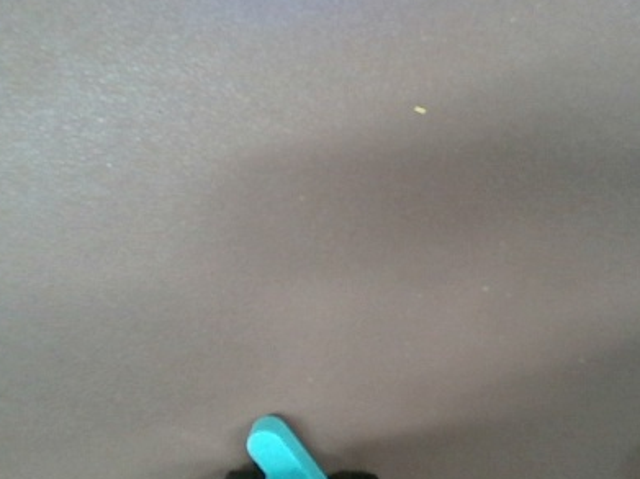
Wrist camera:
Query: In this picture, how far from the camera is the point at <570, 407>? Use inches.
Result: 5.8 inches
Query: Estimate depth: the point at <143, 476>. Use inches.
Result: 6.3 inches
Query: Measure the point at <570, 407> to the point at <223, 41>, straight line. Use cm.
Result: 11.7 centimetres
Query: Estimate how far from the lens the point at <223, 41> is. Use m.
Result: 0.142 metres
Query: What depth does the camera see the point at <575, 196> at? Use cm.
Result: 14.1 centimetres
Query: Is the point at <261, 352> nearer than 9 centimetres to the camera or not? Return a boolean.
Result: false
